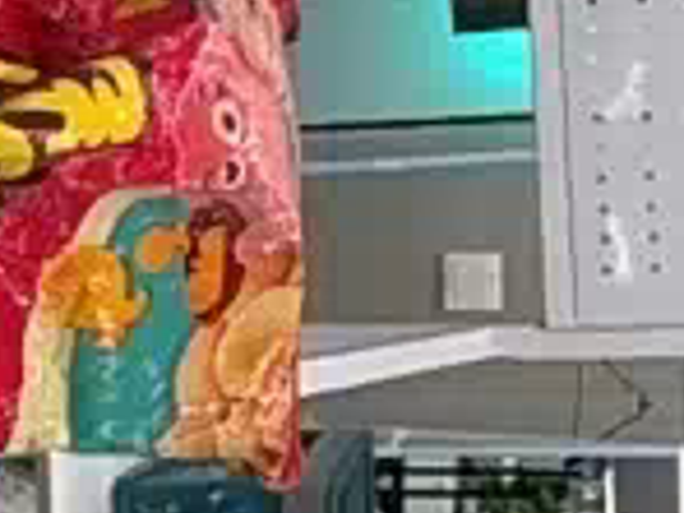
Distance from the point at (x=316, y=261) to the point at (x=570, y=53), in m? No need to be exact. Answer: 1.74 m
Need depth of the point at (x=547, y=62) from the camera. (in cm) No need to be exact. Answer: 54 cm
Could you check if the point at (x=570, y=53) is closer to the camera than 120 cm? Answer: yes
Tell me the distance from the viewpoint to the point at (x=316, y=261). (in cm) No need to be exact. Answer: 226 cm
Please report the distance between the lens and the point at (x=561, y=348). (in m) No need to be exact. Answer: 0.54 m
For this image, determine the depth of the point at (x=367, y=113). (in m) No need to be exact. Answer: 2.24 m
